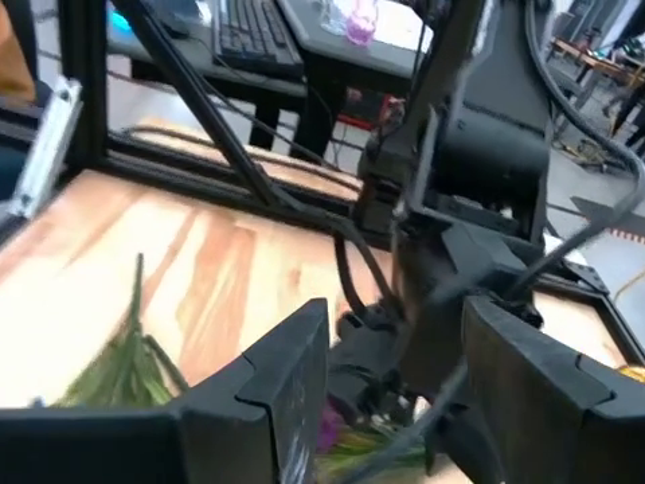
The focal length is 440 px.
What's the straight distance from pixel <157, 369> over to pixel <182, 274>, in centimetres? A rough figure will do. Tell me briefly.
roughly 12 cm
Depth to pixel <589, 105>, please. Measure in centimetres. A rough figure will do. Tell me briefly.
398 cm or so.
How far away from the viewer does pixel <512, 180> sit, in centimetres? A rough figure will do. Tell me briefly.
Somewhere near 23 cm.
